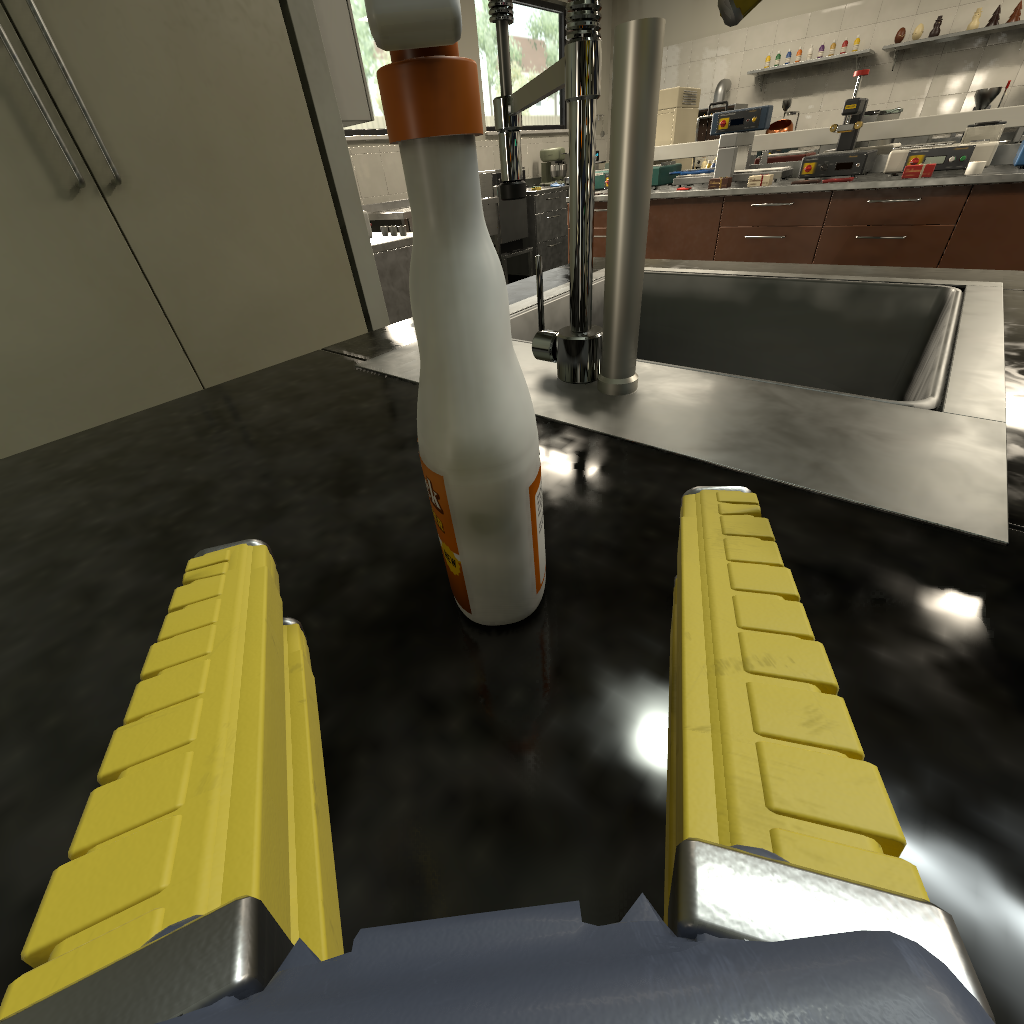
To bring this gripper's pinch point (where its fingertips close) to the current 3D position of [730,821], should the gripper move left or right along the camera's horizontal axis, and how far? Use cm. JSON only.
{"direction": "right", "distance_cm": 3.5}

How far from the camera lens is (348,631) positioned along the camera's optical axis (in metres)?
0.251

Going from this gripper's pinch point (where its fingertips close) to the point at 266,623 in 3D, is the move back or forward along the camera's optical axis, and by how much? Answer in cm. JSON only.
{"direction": "back", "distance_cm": 4.7}

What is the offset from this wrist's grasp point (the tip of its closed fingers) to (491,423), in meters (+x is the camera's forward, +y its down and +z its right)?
(0.031, -0.054, 0.001)

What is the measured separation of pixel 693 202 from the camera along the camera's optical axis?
2.939 metres

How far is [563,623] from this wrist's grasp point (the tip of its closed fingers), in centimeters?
11.3

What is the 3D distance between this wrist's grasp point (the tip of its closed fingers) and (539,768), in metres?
0.099

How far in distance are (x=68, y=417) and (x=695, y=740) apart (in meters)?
1.524

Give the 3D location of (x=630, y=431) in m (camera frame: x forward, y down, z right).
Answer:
(0.399, -0.072, 0.106)

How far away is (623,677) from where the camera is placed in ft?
0.706

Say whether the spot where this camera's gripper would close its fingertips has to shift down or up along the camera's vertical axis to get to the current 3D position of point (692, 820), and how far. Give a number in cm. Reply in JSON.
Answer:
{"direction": "down", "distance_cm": 1.9}

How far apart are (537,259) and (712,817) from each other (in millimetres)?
509

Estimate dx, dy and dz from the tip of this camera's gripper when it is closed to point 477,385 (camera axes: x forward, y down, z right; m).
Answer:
(0.028, -0.068, -0.004)

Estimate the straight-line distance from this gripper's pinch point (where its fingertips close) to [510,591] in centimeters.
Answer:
8.2

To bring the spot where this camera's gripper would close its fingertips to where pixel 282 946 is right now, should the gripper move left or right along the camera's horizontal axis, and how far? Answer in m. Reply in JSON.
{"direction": "left", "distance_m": 0.018}

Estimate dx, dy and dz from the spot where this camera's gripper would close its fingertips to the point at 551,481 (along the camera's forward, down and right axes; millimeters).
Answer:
(207, -43, 40)

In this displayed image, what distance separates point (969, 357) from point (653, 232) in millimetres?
3318

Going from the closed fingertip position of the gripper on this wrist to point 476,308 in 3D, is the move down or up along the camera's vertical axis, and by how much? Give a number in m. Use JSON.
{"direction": "up", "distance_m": 0.096}

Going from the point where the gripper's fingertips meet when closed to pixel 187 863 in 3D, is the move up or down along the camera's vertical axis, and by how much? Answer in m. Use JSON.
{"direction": "down", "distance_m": 0.025}

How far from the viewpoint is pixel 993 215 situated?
2.190 m
